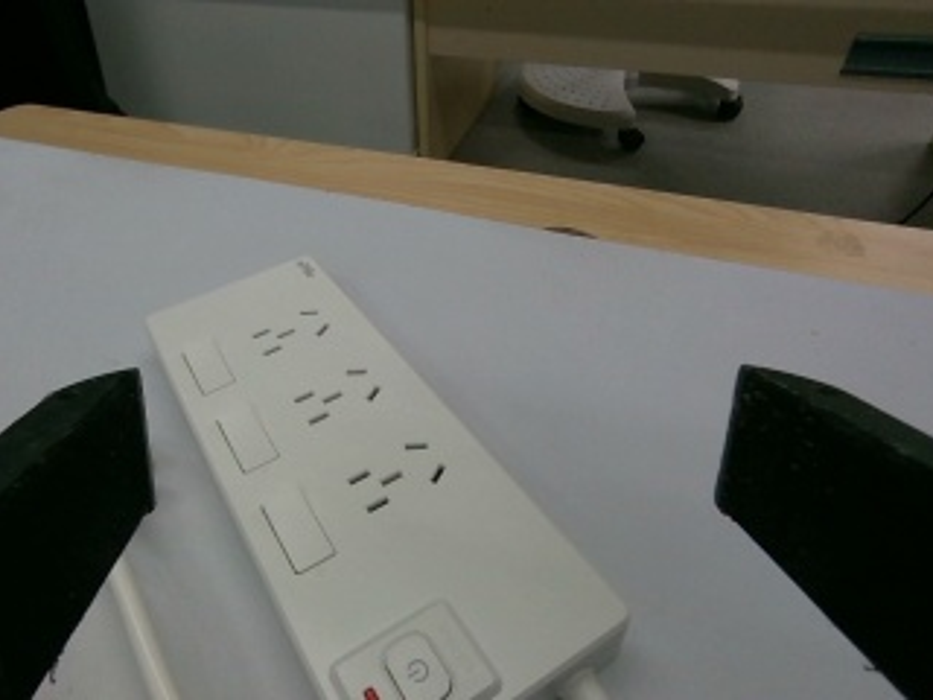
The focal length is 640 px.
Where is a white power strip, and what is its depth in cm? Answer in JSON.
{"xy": [441, 596], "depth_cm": 18.3}
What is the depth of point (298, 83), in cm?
149.1
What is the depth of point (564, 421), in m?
0.259
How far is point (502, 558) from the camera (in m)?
0.191
